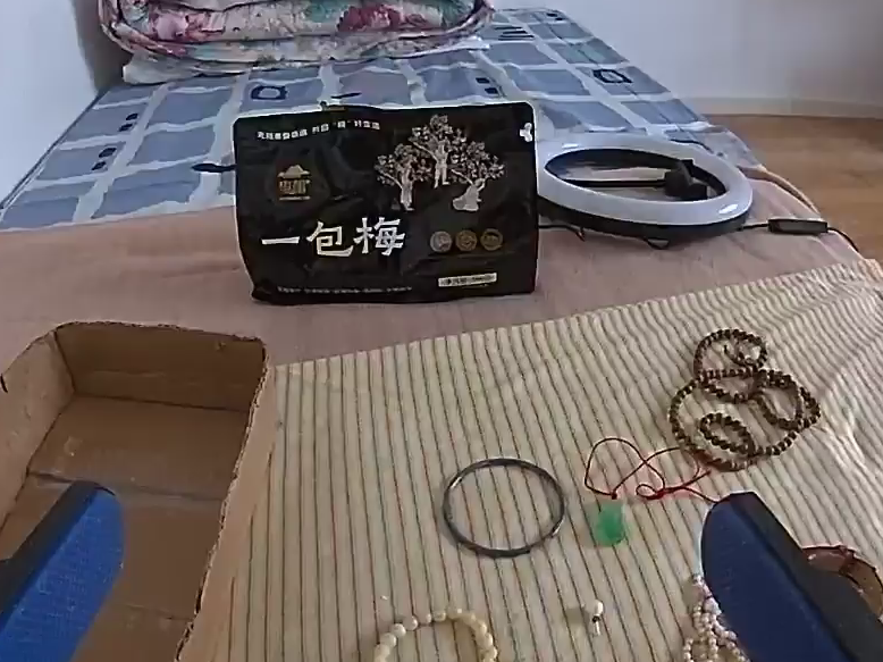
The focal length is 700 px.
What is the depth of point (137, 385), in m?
0.46
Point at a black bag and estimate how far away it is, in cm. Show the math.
Position in the image: (355, 204)
Opposite edges: (238, 207), (535, 199)
Apparent size = sqrt((535 - 238)^2 + (207 - 199)^2) = 297 px
Physical size: about 23.4 cm
Distance from the camera = focal length * physical size / apparent size = 700 * 23.4 / 297 = 55.2 cm
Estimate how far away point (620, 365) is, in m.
0.48
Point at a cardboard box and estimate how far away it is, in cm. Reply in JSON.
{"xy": [160, 416], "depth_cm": 44.7}
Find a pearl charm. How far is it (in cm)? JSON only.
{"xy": [469, 620], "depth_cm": 32.2}
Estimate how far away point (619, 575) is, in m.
0.34
